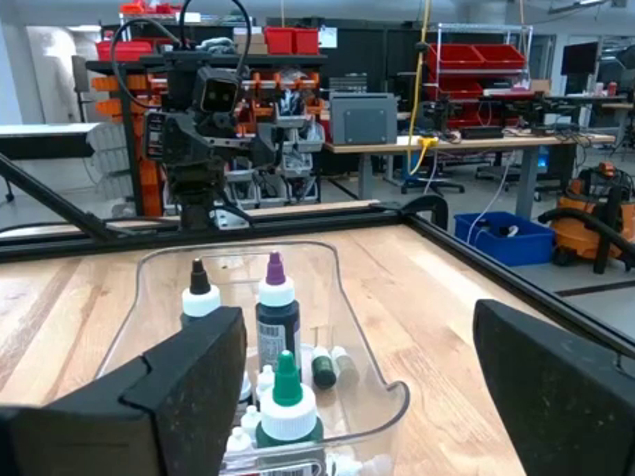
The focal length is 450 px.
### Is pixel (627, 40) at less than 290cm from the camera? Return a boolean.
False

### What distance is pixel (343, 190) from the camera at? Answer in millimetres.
2939mm

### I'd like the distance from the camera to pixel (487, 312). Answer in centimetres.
9.9cm

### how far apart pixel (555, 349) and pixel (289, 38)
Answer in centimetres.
235.9cm

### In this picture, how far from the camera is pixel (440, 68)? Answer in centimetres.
305.9cm

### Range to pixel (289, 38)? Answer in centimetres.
220.3cm

